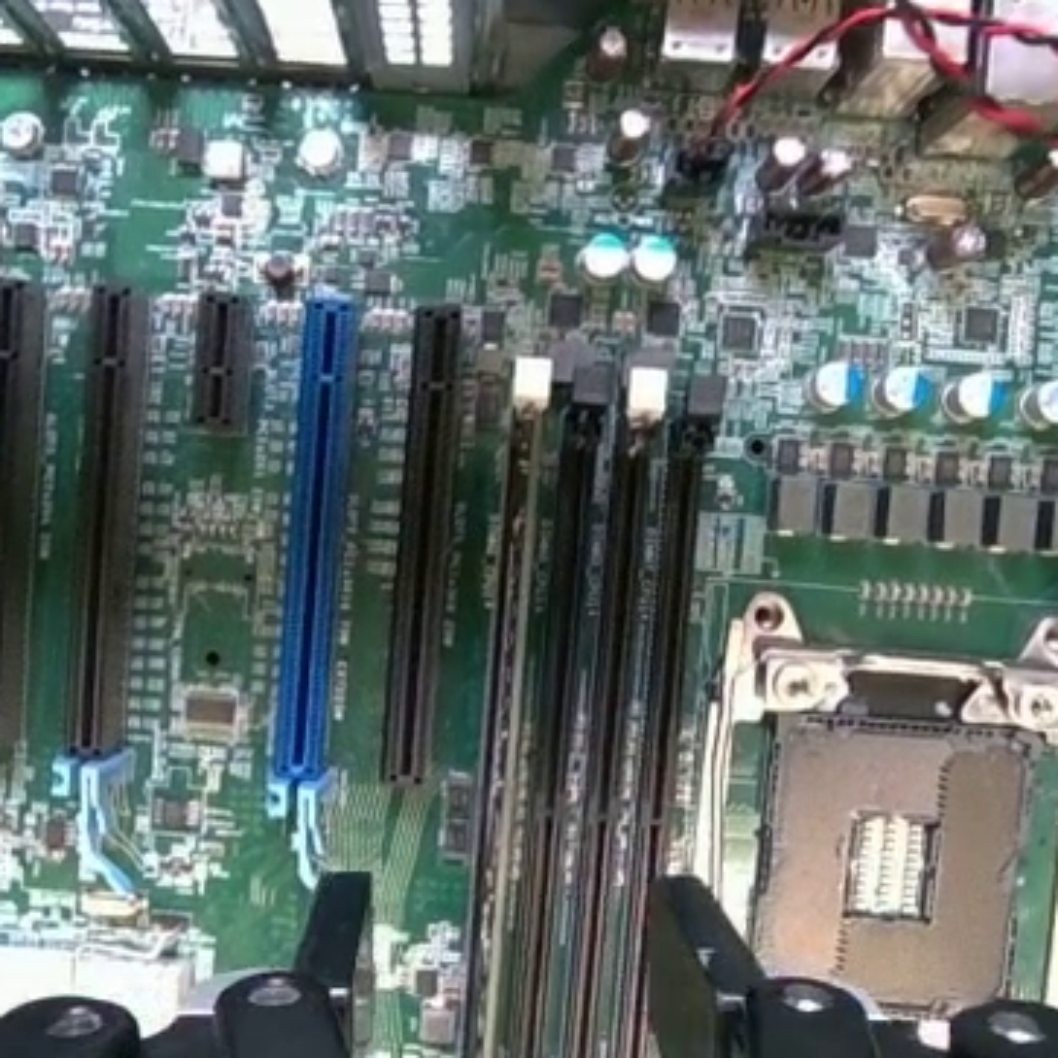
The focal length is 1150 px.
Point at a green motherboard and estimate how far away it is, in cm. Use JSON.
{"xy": [196, 660], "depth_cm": 22.8}
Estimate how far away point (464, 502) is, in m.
0.225
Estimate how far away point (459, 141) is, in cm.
22.3
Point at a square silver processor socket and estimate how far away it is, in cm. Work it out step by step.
Pixel: (913, 846)
Edges: (767, 850), (1013, 878)
Apparent size = √((1013 − 767)² + (878 − 850)²) = 248 px
Actual size ≈ 4.8 cm
Depth = focal length × actual size ÷ apparent size = 1150 × 4.8 ÷ 248 = 22.3 cm
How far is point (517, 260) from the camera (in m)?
0.223
